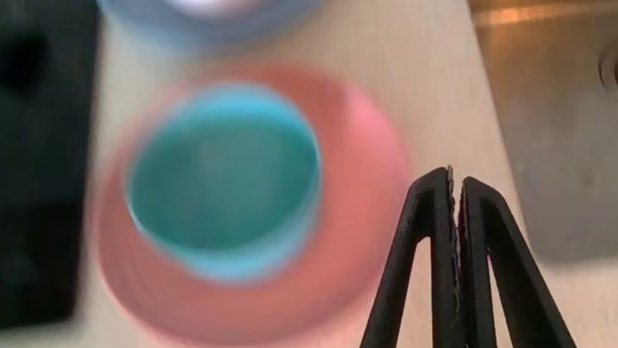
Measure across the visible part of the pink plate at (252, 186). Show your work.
Real span ≈ 18.4 cm
Opposite edges: (203, 342), (291, 65)
Apparent span = √((291 − 203)² + (342 − 65)²) = 291 px
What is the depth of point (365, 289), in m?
0.339
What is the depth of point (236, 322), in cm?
33.7
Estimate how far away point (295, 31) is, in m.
0.432
